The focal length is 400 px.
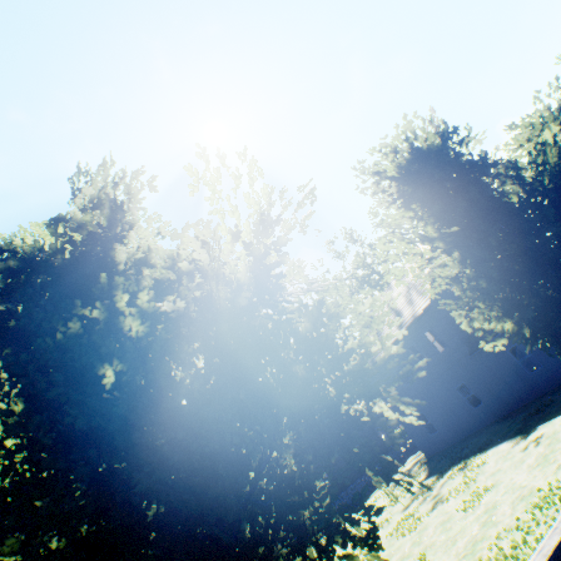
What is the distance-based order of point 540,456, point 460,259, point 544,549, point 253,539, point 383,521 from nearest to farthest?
point 253,539
point 544,549
point 460,259
point 540,456
point 383,521

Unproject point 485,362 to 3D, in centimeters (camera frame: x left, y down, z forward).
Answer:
(-1158, 449, 2364)

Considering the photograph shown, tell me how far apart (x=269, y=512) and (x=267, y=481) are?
0.59 meters

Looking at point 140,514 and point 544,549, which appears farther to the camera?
point 544,549

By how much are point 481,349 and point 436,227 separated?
1734 centimetres

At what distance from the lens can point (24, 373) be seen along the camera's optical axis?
11.3 feet

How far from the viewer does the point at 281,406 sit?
11.3 ft

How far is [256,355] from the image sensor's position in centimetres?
373

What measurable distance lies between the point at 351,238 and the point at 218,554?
42.6 m

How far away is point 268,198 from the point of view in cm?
438

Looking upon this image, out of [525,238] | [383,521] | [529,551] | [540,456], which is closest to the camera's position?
[525,238]

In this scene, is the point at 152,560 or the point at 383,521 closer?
the point at 152,560

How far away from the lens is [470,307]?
7.23 metres

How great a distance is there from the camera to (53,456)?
10.4ft

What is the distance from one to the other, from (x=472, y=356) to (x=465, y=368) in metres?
1.62

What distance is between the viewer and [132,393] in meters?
3.99

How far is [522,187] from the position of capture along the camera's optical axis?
27.3ft

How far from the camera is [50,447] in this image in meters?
3.85

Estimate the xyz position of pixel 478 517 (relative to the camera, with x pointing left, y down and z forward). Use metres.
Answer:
(-5.71, 6.73, 12.57)

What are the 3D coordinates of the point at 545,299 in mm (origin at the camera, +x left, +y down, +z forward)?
(-4656, 302, 7232)

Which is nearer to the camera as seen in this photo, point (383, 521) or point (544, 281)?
point (544, 281)

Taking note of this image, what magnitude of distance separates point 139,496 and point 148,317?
1713 millimetres

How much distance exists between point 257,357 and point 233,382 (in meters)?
0.54
